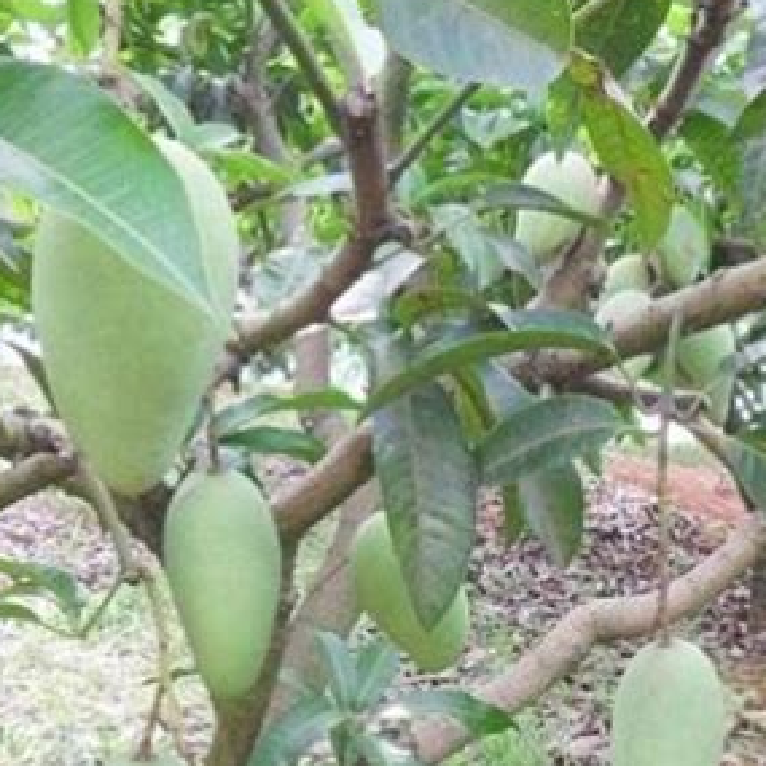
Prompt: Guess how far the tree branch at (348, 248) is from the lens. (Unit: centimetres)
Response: The tree branch at (348, 248) sits about 125.4cm away.

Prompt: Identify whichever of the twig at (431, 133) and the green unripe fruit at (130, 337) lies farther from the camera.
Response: It would be the twig.

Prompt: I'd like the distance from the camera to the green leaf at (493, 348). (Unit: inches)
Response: Close to 52.7in.

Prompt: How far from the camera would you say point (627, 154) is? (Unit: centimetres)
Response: Roughly 131.2cm.

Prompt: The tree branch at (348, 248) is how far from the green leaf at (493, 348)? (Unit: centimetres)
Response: Around 11.8cm.

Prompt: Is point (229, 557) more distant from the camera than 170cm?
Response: no

